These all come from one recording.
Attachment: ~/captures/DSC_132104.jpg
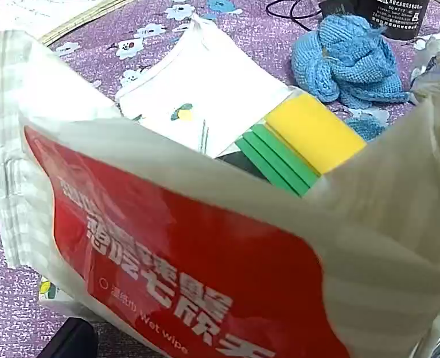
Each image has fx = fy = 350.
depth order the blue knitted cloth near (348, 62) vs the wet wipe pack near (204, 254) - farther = The blue knitted cloth.
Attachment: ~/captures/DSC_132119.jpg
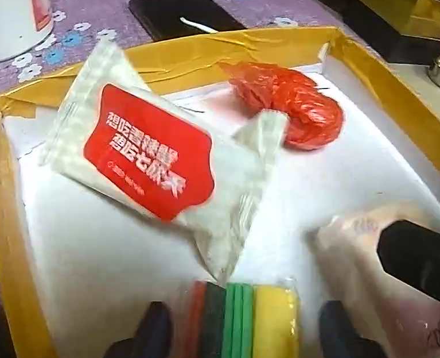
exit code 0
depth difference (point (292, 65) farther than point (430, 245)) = 154 millimeters.
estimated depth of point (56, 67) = 246 millimeters.
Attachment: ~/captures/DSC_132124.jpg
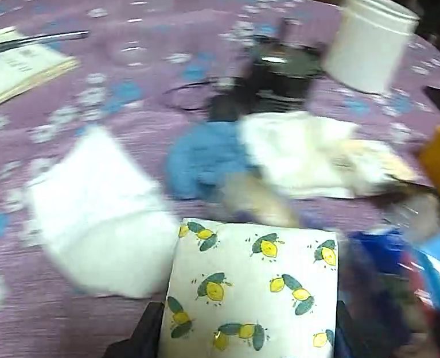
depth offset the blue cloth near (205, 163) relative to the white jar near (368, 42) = -133 millimeters.
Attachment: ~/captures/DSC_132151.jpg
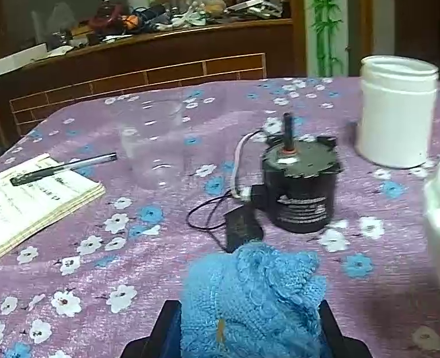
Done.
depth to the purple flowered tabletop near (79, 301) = 225 millimeters.
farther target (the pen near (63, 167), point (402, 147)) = The pen near (63, 167).
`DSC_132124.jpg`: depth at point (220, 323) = 94 millimeters.
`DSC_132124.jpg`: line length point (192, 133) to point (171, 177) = 30 millimeters.
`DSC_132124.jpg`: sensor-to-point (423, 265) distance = 111 millimeters.
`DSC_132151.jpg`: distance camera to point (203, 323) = 98 millimeters.
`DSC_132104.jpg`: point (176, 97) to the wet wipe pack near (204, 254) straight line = 108 millimeters.
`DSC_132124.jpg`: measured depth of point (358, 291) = 178 millimeters.
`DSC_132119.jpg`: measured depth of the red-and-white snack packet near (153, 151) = 148 millimeters.
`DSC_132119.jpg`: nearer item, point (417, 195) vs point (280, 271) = Point (280, 271).
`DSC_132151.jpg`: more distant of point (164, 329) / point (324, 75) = Point (324, 75).
